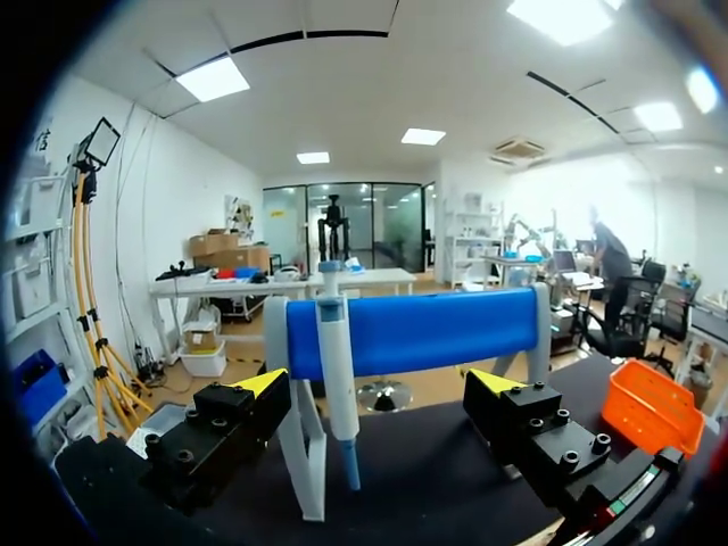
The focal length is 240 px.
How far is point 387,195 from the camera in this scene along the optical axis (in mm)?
5612

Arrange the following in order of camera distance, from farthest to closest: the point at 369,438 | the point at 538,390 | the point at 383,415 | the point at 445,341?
the point at 383,415 > the point at 369,438 > the point at 445,341 > the point at 538,390

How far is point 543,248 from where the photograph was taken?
2221 mm

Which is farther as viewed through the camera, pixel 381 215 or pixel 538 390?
pixel 381 215

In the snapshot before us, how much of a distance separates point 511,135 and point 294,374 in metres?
3.954

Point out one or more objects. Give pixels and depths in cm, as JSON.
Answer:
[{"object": "pipette", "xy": [338, 364], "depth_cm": 17.1}, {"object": "blue-barred stand", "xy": [421, 330], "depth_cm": 21.2}]

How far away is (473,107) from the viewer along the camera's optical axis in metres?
2.097

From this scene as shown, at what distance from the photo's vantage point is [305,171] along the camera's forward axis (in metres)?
5.095

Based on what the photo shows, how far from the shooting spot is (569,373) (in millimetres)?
438

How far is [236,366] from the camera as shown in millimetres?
1802

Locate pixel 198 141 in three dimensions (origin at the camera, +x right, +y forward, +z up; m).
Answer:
(-2.490, 2.235, 2.014)

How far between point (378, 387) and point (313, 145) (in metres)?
3.722

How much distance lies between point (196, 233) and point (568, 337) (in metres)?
4.775

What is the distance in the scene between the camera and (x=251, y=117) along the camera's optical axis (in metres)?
2.133

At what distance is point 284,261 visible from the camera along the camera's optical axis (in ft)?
18.718

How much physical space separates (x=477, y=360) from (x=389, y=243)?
5.781m

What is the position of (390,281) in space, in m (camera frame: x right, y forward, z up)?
(0.103, 1.740, 0.026)

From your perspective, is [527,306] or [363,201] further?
[363,201]
